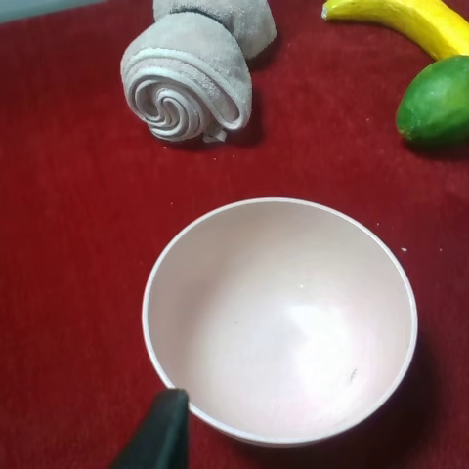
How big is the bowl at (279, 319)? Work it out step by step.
True size ≈ 14.1 cm
Opposite edges: (156, 263), (403, 380)
Size in pixels = √((403 − 156)² + (380 − 263)²) = 273 px
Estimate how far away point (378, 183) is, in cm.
43.7
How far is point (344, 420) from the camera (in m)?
0.304
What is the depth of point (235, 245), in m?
0.369
